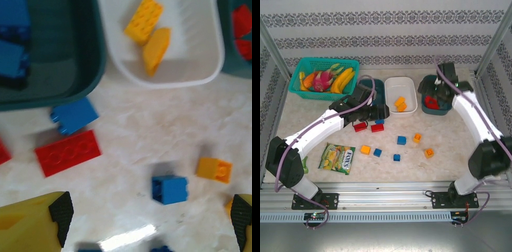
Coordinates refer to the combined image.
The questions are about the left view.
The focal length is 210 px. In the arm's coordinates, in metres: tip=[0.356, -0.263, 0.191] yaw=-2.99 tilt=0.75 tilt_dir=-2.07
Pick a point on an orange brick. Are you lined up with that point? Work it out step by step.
Orange brick: pixel (215, 169)
Spot straight below the gripper: (79, 171)
Gap right in the image ~ 0.178 m
Gap up in the image ~ -0.002 m
Image right, in the arm's axes = (cos(yaw), sin(yaw)) = (cos(-2.99), sin(-2.99)) = (-0.989, -0.151)
Image up, in the arm's axes = (-sin(yaw), cos(yaw)) = (0.151, -0.989)
Move = gap right * image right + gap up * image up = 0.178 * (-0.989, -0.151) + (-0.002) * (0.151, -0.989) = (-0.176, -0.025) m
Goal = tip + move = (0.356, -0.263) + (-0.176, -0.025) = (0.180, -0.288) m
Length of the move = sqrt((-0.176)**2 + (-0.025)**2) = 0.178 m
Lined up (within 0.02 m)? 0.178 >= 0.02, so no
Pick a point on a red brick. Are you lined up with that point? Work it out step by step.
Red brick: pixel (67, 152)
Spot straight below the gripper: (79, 171)
Gap right in the image ~ -0.017 m
Gap up in the image ~ 0.022 m
Image right, in the arm's axes = (cos(yaw), sin(yaw)) = (cos(-2.99), sin(-2.99)) = (-0.989, -0.151)
Image up, in the arm's axes = (-sin(yaw), cos(yaw)) = (0.151, -0.989)
Move = gap right * image right + gap up * image up = -0.017 * (-0.989, -0.151) + 0.022 * (0.151, -0.989) = (0.020, -0.019) m
Goal = tip + move = (0.356, -0.263) + (0.020, -0.019) = (0.376, -0.282) m
Length of the move = sqrt(0.020**2 + (-0.019)**2) = 0.028 m
Lined up (within 0.02 m)? 0.028 >= 0.02, so no
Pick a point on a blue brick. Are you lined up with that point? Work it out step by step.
Blue brick: pixel (169, 189)
Spot straight below the gripper: (79, 171)
Gap right in the image ~ 0.108 m
Gap up in the image ~ -0.025 m
Image right, in the arm's axes = (cos(yaw), sin(yaw)) = (cos(-2.99), sin(-2.99)) = (-0.989, -0.151)
Image up, in the arm's axes = (-sin(yaw), cos(yaw)) = (0.151, -0.989)
Move = gap right * image right + gap up * image up = 0.108 * (-0.989, -0.151) + (-0.025) * (0.151, -0.989) = (-0.111, 0.008) m
Goal = tip + move = (0.356, -0.263) + (-0.111, 0.008) = (0.245, -0.255) m
Length of the move = sqrt((-0.111)**2 + 0.008**2) = 0.111 m
Lined up (within 0.02 m)? 0.111 >= 0.02, so no
